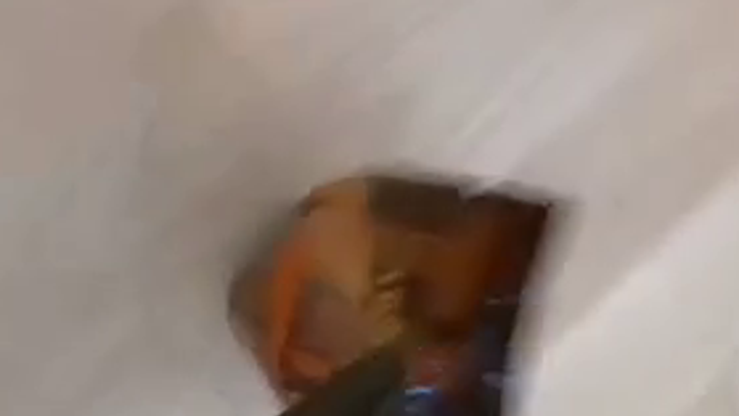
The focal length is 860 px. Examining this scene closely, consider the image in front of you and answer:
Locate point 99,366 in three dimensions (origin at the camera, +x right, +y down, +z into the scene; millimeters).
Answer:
(-70, 42, 236)

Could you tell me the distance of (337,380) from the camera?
0.307ft

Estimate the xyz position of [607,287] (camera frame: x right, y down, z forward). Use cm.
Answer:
(7.1, 2.4, 24.8)

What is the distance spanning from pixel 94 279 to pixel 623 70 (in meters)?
0.156

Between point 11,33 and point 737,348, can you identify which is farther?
point 737,348

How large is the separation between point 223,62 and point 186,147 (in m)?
0.024

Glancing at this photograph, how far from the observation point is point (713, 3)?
0.799 ft

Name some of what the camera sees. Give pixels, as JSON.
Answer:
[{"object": "pouch", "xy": [430, 390]}]

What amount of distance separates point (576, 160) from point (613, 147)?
1.2 cm

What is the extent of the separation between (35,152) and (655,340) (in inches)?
7.08

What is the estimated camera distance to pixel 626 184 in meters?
0.246

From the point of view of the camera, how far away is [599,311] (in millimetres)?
248

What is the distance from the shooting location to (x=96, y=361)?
236 mm

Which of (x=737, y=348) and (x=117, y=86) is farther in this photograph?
(x=737, y=348)

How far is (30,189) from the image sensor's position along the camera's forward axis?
0.231 metres

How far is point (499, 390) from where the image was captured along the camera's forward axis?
14.3 centimetres

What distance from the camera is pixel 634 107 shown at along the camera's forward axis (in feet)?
0.801
